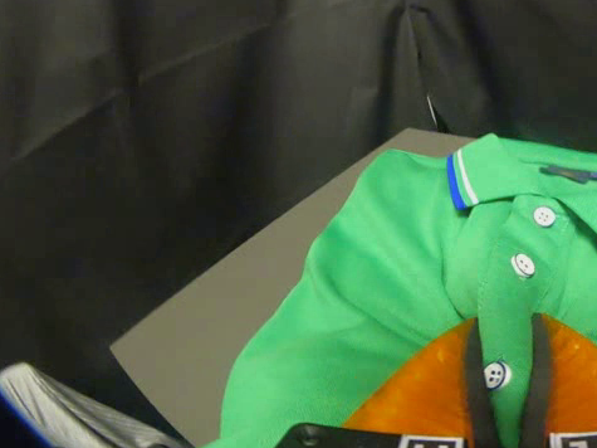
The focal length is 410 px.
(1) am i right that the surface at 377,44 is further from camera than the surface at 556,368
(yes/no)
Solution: Yes
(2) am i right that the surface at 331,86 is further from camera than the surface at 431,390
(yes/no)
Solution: Yes
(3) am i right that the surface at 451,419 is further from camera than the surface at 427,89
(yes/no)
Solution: No
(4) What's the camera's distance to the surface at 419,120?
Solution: 1022mm
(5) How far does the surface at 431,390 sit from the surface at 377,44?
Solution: 948mm
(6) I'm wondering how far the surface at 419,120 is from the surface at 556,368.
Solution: 1024mm
